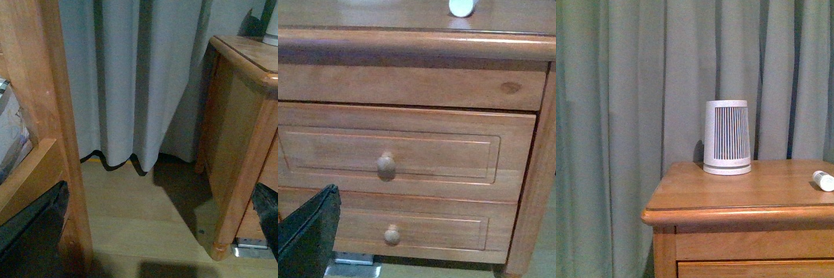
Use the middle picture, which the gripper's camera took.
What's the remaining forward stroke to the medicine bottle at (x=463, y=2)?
32.8 centimeters

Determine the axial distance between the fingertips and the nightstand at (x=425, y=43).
25.8 centimeters

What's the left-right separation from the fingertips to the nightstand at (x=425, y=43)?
2.5 centimeters left

